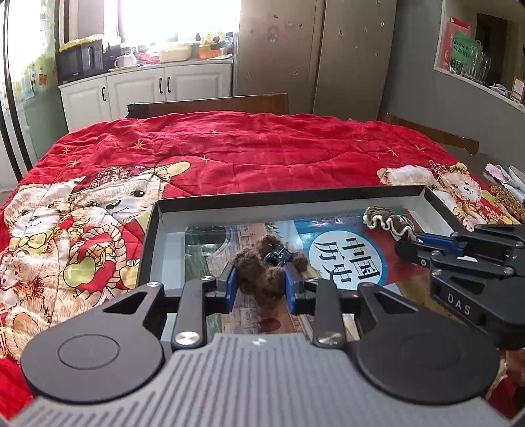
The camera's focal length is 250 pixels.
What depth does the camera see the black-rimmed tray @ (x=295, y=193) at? about 9.2 inches
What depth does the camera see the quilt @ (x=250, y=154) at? about 14.3 inches
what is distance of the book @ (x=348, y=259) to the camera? about 8.2 inches
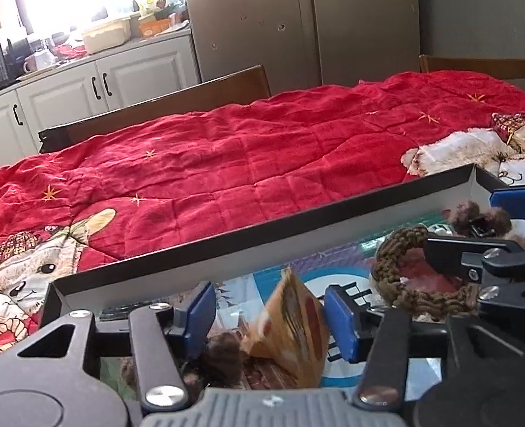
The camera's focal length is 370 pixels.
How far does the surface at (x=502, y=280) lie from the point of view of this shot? about 4.3 inches
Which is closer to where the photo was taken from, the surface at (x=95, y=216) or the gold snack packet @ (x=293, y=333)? the gold snack packet @ (x=293, y=333)
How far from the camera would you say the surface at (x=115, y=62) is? about 57.6 inches
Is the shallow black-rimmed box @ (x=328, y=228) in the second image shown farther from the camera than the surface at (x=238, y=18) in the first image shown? no
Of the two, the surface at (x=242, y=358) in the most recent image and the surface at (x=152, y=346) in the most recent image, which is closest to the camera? the surface at (x=152, y=346) in the most recent image
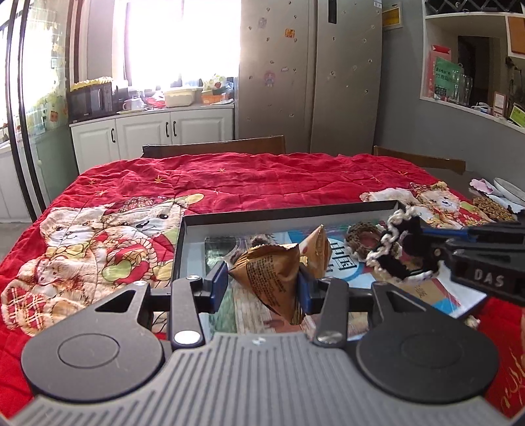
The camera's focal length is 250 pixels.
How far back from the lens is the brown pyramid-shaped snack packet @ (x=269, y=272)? about 5.3 inches
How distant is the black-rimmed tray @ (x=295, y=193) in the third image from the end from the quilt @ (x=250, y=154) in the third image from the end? about 6.1 inches
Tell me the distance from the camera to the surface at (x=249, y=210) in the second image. about 12.0 inches
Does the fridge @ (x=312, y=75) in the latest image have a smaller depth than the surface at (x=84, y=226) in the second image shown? no
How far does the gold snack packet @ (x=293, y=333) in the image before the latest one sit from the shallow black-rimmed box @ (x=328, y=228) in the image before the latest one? about 4.1 inches
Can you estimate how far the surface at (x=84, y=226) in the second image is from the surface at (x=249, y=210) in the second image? about 6.6 inches
